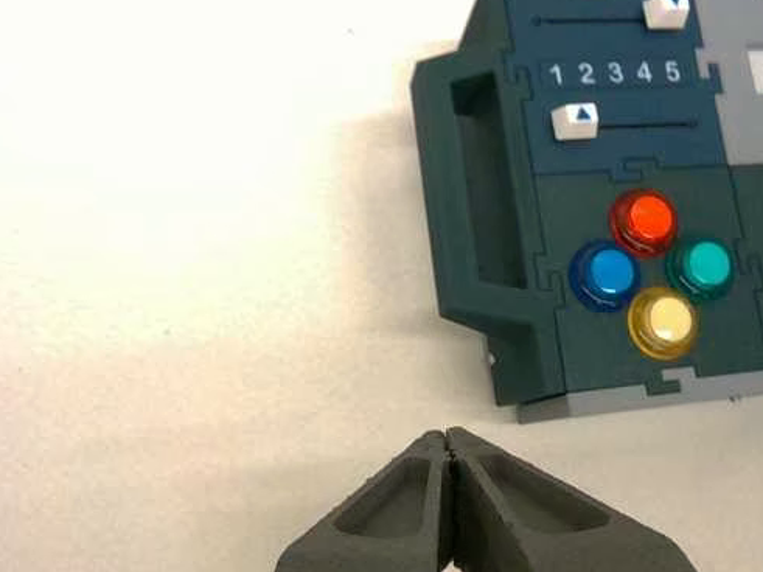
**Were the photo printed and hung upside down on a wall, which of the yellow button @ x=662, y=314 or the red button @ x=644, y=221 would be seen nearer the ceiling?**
the yellow button

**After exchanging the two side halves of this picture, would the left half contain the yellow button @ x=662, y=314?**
yes

